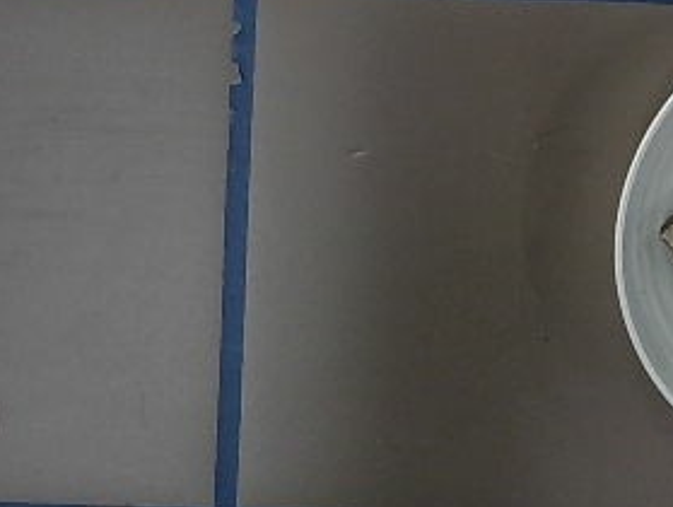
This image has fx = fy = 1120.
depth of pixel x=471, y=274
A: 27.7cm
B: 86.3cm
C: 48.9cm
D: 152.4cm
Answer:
C: 48.9cm
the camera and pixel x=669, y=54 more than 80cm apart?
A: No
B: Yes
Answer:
A: No
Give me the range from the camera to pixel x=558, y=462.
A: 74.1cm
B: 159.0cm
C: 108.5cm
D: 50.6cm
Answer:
D: 50.6cm
